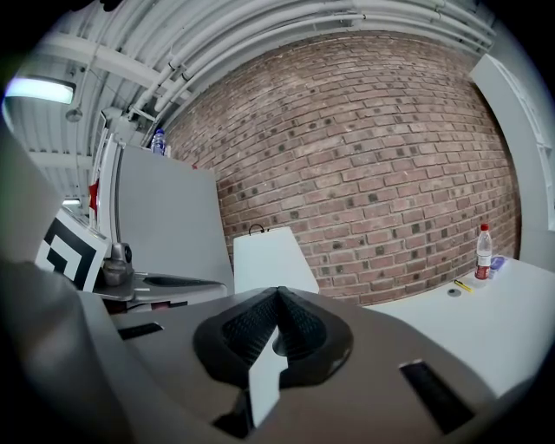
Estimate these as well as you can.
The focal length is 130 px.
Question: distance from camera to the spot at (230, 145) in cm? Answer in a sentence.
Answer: Its depth is about 72.3 cm.

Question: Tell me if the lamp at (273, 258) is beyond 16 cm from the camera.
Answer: Yep

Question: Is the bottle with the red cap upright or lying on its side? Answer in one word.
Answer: Upright

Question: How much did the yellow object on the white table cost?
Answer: The photo can't show what the yellow object cost, so I can't tell.

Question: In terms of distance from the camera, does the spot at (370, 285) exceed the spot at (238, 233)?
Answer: Nope

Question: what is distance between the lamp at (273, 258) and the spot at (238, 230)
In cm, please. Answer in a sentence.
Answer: That's roughly 53.2 cm.

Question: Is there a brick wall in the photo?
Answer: Yes, there is a brick wall in the background.

